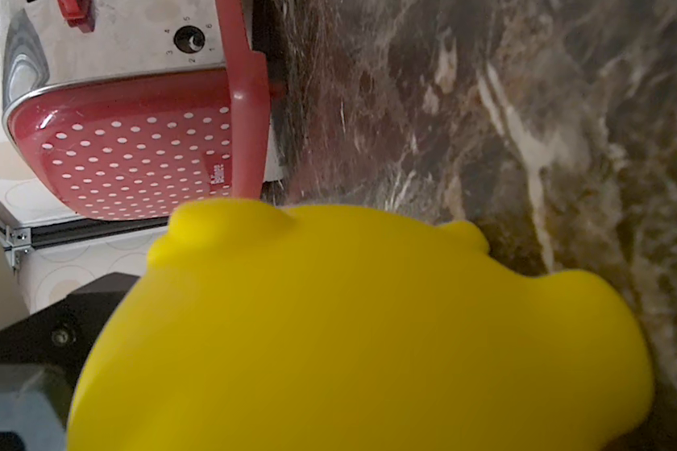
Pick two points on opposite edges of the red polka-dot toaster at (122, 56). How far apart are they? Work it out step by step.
True size ≈ 16.4 cm
Edges: (2, 76), (249, 37)
Size in pixels = sqrt((249 - 2)^2 + (76 - 37)^2) = 250 px
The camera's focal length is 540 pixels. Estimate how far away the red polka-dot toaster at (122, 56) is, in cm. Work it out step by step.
Depth = focal length * true size / size in pixels = 540 * 16.4 / 250 = 35.4 cm
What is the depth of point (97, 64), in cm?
34.7
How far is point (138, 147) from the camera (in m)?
0.394
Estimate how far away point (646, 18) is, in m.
0.083
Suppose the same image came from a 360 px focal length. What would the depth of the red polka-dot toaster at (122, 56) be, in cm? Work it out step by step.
Depth = focal length * true size / size in pixels = 360 * 16.4 / 250 = 23.6 cm
